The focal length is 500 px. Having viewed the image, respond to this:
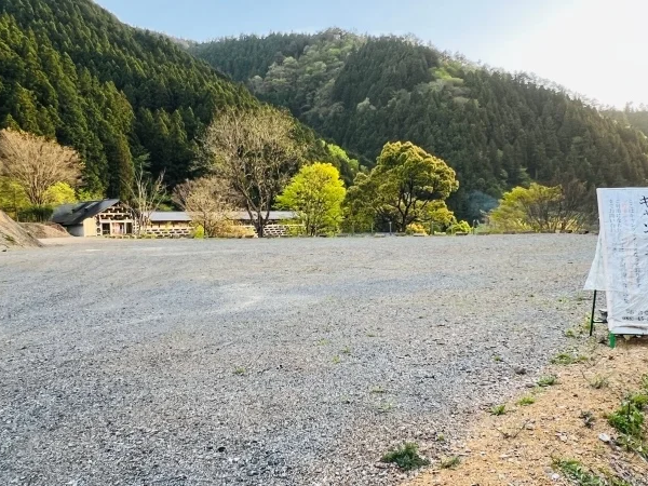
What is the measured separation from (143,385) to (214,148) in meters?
21.9

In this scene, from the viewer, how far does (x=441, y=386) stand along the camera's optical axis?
3368mm

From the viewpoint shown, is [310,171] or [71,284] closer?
[71,284]

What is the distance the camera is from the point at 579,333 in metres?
4.42

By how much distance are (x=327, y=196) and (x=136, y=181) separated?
24629 mm

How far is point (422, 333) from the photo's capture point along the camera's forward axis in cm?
461

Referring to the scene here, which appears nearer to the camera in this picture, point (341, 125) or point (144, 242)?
point (144, 242)

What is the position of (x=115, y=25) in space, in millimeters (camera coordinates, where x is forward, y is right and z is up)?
(67323, -27702, 28904)

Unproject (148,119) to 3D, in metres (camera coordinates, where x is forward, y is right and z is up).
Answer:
(51.17, -17.72, 12.51)

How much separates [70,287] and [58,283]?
52cm

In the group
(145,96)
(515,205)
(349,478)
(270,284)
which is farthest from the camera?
(145,96)

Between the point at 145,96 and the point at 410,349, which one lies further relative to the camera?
the point at 145,96

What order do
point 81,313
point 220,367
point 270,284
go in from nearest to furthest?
point 220,367, point 81,313, point 270,284

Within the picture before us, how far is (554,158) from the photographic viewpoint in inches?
2227

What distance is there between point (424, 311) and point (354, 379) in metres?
2.15

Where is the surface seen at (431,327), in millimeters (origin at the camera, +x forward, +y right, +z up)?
(4777, 1036, -816)

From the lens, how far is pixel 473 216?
44456mm

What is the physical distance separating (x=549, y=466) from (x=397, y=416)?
859 millimetres

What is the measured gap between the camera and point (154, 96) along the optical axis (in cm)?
5479

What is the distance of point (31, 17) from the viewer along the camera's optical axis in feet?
192

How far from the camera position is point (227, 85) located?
190 feet

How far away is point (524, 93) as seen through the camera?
69050 millimetres

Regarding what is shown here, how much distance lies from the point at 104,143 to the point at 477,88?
48165mm
